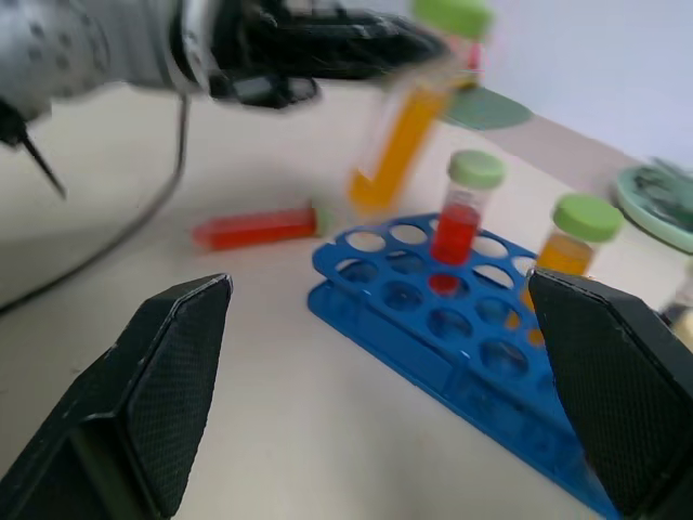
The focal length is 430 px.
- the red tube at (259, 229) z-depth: 34.2 centimeters
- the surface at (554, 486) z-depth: 22.4 centimeters
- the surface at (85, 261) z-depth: 31.0 centimeters
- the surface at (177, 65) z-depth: 23.0 centimeters
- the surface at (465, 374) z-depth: 24.1 centimeters
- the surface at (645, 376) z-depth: 6.3 centimeters
